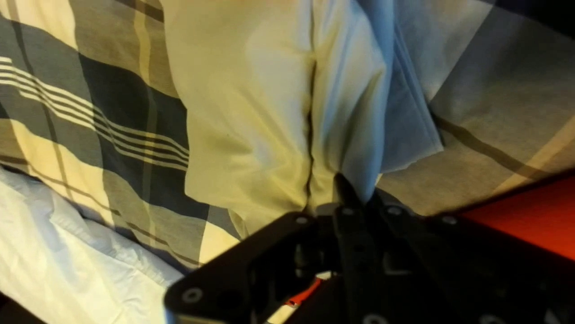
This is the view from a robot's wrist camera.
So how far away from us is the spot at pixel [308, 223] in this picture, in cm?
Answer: approx. 11.8 centimetres
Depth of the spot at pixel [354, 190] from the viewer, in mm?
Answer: approx. 149 millimetres
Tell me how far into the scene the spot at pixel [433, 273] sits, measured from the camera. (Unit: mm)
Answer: approx. 86 millimetres
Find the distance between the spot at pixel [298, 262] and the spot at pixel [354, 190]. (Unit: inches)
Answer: approx. 1.8 inches
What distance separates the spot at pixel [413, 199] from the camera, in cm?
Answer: approx. 26.8 centimetres
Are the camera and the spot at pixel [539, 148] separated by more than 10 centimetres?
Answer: yes
